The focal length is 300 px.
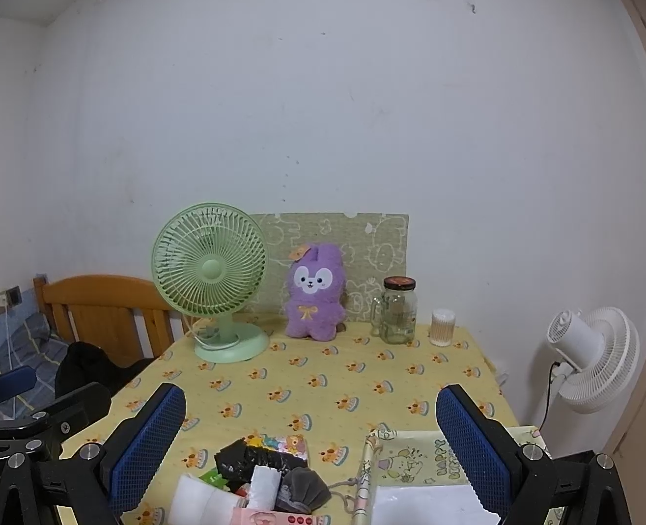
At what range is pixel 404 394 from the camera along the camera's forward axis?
466 millimetres

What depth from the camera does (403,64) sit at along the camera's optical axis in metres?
0.628

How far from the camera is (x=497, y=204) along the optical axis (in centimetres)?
66.5

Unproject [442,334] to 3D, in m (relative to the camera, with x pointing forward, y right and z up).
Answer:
(0.628, 0.270, -0.155)

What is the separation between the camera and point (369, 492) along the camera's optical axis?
0.625 feet

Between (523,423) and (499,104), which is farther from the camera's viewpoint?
(523,423)

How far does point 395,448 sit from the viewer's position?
0.260 meters

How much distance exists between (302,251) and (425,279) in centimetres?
31.1

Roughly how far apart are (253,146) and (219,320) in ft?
1.439

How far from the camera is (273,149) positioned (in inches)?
28.23

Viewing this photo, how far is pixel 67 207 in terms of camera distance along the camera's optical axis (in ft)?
2.759

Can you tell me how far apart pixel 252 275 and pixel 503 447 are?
20.46 inches

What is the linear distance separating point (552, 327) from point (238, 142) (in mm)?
929

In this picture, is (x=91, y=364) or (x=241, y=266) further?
(x=91, y=364)

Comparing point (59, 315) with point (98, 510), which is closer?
point (98, 510)

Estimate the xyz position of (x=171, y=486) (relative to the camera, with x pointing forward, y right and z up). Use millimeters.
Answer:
(264, -189, -273)

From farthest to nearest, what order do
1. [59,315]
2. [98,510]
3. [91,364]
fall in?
[59,315]
[91,364]
[98,510]

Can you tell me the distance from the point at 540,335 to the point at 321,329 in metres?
0.651

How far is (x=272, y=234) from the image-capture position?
762mm

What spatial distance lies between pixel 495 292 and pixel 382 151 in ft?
1.513

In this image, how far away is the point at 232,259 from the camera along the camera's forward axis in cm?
51.5

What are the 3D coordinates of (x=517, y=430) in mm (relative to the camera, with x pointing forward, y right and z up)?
(237, 213, -171)

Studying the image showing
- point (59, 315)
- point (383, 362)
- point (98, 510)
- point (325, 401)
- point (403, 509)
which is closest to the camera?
point (98, 510)
